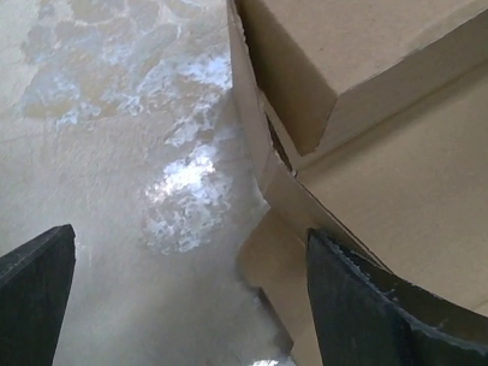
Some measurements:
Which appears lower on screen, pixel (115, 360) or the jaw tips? pixel (115, 360)
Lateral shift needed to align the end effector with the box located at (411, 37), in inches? 2 to the right
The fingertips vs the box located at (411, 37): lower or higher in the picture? lower
